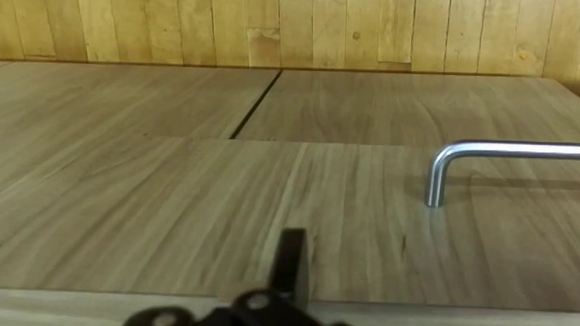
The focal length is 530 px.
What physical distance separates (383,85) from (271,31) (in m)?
0.281

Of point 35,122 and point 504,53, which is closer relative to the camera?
point 35,122

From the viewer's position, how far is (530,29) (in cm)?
90.0

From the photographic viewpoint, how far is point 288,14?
0.953 meters

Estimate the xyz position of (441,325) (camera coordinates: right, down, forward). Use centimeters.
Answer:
(5.0, 5.3, 16.7)

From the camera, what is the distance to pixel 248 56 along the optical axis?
3.248 ft

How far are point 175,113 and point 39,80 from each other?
28.0 cm

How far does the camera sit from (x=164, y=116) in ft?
2.098

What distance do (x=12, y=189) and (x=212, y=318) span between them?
39.1 cm

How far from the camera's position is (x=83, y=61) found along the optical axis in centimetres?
104.0

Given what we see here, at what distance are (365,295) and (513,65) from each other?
0.869 metres

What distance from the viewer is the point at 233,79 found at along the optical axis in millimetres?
820

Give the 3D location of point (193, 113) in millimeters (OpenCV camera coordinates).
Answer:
(-112, -58, 651)

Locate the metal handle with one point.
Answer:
(555, 151)

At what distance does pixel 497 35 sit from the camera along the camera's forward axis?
35.88 inches

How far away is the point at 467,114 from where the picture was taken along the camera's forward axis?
640 millimetres

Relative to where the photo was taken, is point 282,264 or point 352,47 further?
point 352,47
